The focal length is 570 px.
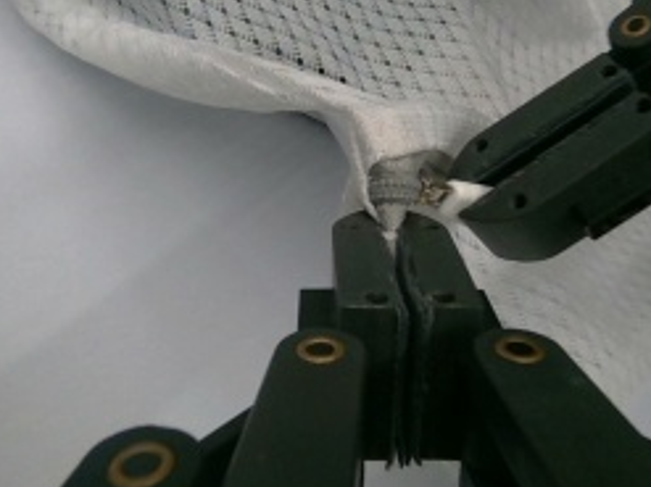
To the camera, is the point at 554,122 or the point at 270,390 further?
the point at 554,122

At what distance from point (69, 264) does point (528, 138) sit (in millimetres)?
129

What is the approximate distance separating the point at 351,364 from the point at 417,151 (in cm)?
5.3

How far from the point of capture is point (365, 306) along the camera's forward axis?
78mm

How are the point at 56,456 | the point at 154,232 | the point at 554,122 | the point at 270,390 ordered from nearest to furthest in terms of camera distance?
1. the point at 270,390
2. the point at 554,122
3. the point at 56,456
4. the point at 154,232

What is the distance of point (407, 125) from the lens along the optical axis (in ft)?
0.347

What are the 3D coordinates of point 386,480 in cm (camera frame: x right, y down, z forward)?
(1.6, 6.1, 14.9)

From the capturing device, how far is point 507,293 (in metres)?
0.182

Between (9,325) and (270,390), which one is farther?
(9,325)

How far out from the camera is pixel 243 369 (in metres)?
0.157

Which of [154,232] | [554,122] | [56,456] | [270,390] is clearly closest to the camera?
[270,390]

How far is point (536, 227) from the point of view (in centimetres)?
10.9

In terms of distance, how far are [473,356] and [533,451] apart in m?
0.016

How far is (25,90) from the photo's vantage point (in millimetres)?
189

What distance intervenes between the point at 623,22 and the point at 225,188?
0.393 feet

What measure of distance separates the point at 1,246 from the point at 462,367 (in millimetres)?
141

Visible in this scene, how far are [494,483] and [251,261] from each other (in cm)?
11.5

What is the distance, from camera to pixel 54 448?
140mm

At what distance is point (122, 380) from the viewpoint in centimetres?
15.1

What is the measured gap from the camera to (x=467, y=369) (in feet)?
0.233

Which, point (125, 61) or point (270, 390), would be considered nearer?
point (270, 390)

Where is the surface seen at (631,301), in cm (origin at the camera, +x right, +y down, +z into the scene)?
(10.1, 1.9, 18.9)

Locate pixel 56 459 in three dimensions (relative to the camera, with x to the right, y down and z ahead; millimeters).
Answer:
(-65, 52, 139)
